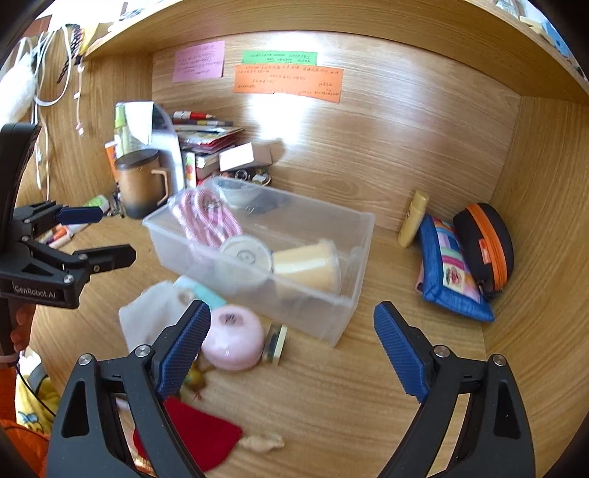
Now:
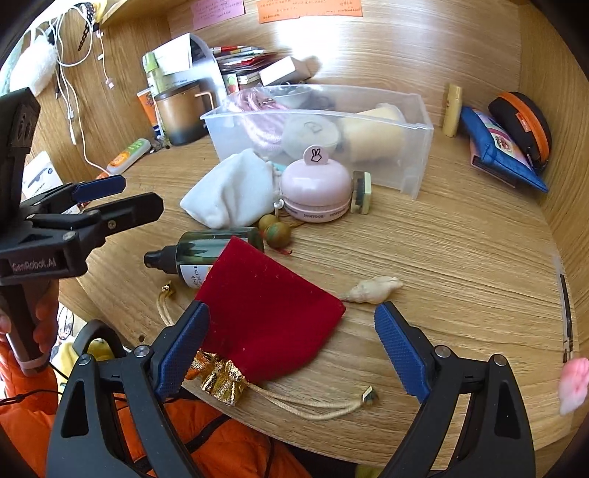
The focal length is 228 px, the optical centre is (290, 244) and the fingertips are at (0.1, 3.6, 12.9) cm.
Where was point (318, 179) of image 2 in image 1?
[230, 341]
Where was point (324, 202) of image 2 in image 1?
[234, 360]
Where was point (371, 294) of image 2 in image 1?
[255, 448]
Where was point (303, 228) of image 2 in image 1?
[217, 372]
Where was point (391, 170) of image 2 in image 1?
[314, 318]
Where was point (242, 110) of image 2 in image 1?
[184, 217]
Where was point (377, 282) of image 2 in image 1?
[263, 440]
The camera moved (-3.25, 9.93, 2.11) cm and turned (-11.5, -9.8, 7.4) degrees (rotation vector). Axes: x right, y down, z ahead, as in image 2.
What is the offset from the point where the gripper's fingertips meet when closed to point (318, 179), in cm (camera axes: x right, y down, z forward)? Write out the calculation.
Same point in image 1: (230, 341)
Lens distortion: too large to triangulate
Depth ≈ 16.9 cm
Right of the camera ≈ 2.1 cm
Down from the camera ≈ -5.0 cm
Offset = (right, down, depth) - fingertips = (2.1, -5.0, 16.9) - (0.1, 3.6, 12.9) = (2.0, -8.6, 4.0) cm
Would closing now pinch that exact spot? no
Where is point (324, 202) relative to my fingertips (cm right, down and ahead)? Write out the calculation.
Same point in image 1: (234, 360)
Lens distortion: too large to triangulate
Depth ≈ 17.0 cm
Right of the camera = (x - centre x) × depth / focal length = (324 - 290) × 17.0 / 228 = 2.5 cm
Down from the camera = (y - centre y) × depth / focal length = (202 - 244) × 17.0 / 228 = -3.1 cm
Offset = (right, down, depth) - fingertips = (2.5, -3.1, 17.0) - (0.1, 3.6, 12.9) = (2.4, -6.7, 4.1) cm
Would closing now pinch that exact spot? no
